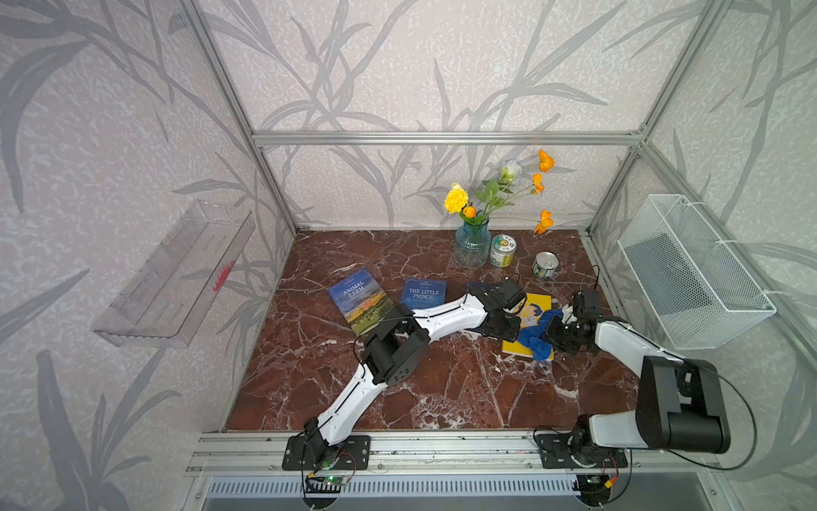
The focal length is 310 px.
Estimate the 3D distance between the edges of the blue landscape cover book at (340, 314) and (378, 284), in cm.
15.4
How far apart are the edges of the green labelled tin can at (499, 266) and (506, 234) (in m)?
0.114
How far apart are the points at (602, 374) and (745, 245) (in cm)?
45.3
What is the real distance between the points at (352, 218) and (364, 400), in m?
0.785
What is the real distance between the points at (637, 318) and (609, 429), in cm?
56.8
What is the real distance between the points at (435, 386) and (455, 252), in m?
0.464
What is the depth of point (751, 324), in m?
0.628
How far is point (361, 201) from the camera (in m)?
1.179
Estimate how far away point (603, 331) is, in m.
0.634
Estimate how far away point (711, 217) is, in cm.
74.0
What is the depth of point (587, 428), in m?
0.661
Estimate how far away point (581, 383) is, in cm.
86.2
